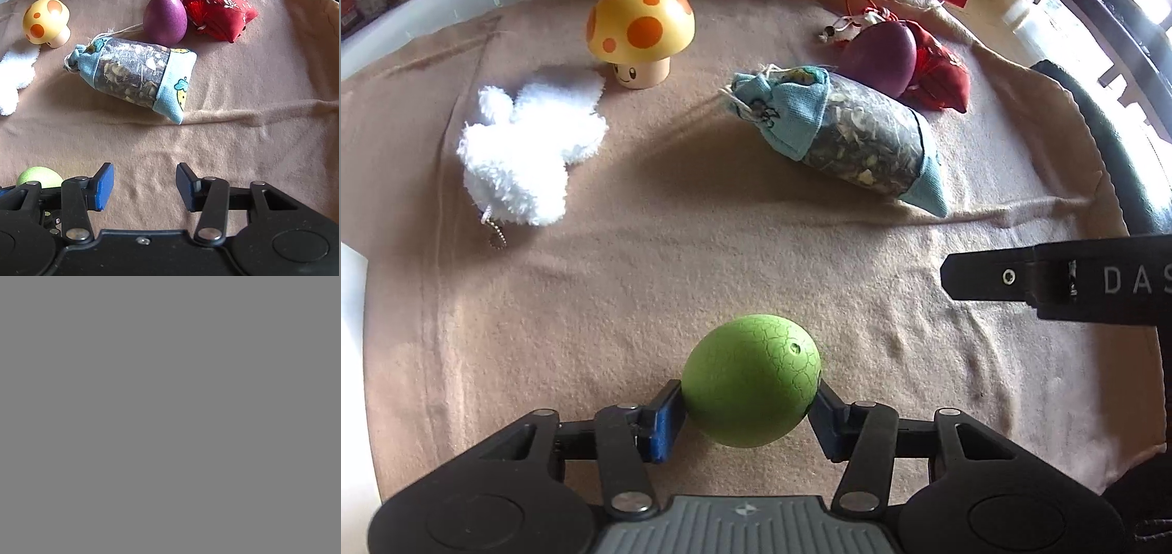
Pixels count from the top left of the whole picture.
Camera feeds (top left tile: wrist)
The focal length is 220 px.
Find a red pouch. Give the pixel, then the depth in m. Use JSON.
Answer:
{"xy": [220, 8], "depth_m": 0.196}

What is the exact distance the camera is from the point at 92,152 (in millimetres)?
220

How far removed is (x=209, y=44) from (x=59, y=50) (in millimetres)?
184

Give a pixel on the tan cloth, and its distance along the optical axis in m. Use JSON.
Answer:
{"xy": [232, 145], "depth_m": 0.212}

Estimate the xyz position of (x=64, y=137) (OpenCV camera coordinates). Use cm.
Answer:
(-11.3, 0.0, 22.4)

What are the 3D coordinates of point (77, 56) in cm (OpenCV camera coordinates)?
(-8.8, -7.8, 19.5)

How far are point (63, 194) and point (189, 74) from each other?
0.516ft

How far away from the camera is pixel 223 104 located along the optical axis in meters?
0.218

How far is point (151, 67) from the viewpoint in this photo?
189 mm

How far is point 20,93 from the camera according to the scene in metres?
0.235

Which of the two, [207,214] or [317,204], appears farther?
[317,204]

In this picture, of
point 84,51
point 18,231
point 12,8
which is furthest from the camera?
point 12,8

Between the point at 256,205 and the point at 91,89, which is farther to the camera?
the point at 91,89

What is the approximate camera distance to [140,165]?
216 millimetres

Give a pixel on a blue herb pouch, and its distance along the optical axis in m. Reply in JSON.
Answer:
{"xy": [134, 73], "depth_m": 0.189}

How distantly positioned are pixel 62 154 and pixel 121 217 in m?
0.091

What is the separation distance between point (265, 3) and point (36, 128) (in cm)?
32.7

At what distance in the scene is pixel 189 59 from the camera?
7.81 inches

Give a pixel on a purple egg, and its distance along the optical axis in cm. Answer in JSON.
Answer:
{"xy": [165, 18], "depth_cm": 19.4}

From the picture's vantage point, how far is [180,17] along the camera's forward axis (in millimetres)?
195

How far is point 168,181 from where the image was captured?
21.1cm
